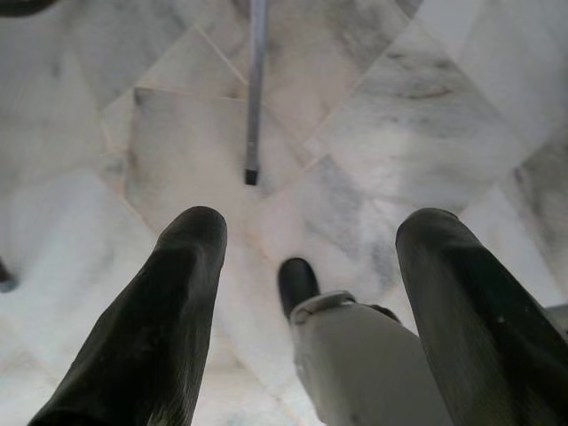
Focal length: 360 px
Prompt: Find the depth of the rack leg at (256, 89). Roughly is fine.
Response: 50 cm

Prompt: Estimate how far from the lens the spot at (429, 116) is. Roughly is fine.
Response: 66 cm

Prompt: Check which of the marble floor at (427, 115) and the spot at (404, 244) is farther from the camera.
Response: the marble floor at (427, 115)

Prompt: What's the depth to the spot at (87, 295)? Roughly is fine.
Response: 59 cm

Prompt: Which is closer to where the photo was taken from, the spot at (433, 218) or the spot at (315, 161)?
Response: the spot at (433, 218)

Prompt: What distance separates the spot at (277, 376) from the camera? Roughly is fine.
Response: 60 cm

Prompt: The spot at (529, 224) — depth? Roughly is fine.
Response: 66 cm

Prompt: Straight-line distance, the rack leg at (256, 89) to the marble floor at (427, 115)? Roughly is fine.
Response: 35 cm

